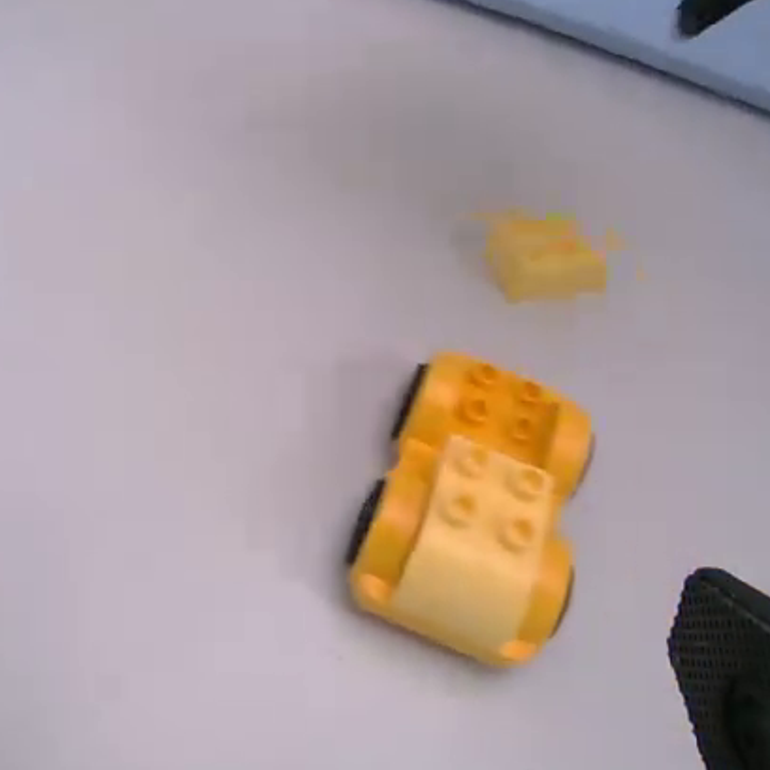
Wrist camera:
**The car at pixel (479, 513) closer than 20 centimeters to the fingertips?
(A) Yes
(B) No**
(A)

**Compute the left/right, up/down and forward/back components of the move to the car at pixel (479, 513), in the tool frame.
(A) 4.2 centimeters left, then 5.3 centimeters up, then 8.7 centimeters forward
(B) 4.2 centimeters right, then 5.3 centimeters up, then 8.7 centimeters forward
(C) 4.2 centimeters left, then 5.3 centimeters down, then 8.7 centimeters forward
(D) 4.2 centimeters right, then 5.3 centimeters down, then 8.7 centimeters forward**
(D)

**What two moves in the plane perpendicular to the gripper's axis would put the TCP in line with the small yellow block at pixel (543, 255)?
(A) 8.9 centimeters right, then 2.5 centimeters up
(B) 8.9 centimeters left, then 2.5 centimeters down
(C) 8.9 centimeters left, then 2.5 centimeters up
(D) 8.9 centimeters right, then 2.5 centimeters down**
(D)

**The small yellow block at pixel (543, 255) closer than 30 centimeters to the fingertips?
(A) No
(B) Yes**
(B)

